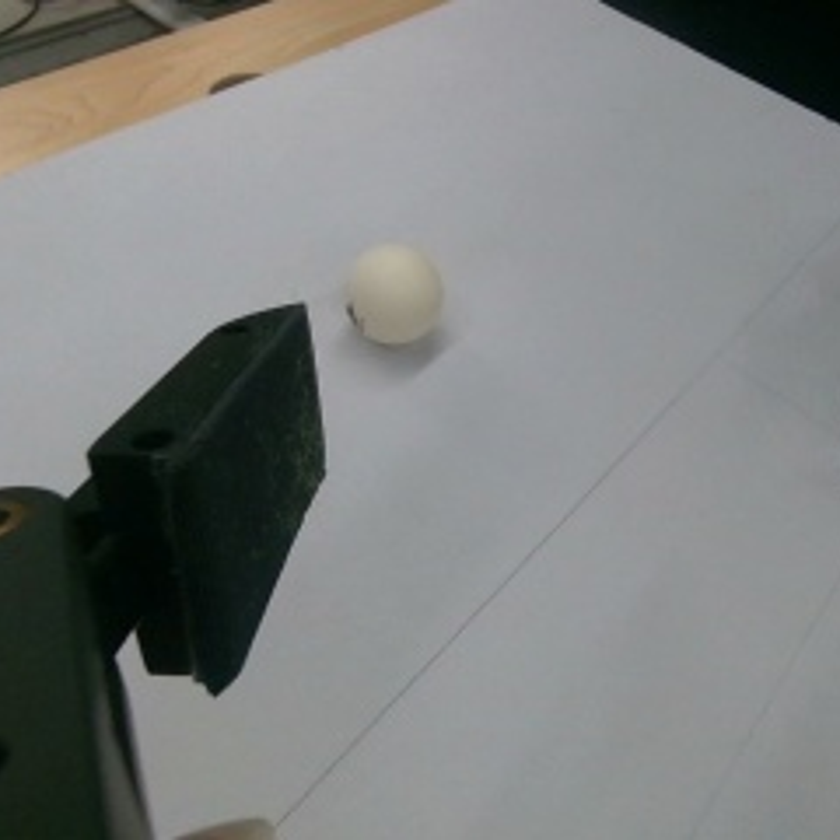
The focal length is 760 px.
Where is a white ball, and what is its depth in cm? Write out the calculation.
Pixel: (397, 292)
Opposite edges: (395, 246), (395, 344)
Apparent size = 344 − 246 = 98 px
True size ≈ 3.8 cm
Depth = focal length × true size ÷ apparent size = 760 × 3.8 ÷ 98 = 29.5 cm
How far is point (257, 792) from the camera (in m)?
0.209
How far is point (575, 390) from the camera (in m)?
0.321
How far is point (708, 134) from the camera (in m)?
0.467
